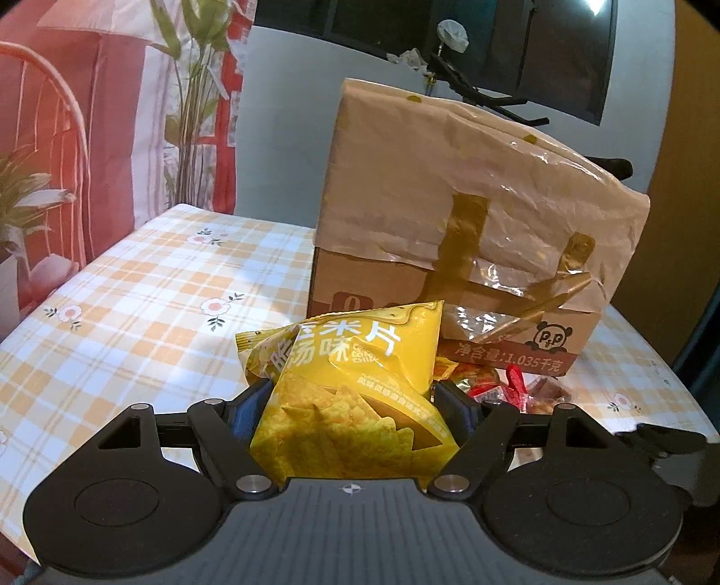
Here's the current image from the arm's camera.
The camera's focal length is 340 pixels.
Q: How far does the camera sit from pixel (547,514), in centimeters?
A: approximately 4.5 cm
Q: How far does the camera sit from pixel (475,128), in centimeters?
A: approximately 20.4 cm
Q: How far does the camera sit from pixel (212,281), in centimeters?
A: approximately 36.3 cm
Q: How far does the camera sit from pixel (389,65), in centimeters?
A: approximately 128.7 cm
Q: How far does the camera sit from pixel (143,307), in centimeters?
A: approximately 29.8 cm
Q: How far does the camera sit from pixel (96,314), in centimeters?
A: approximately 27.3 cm
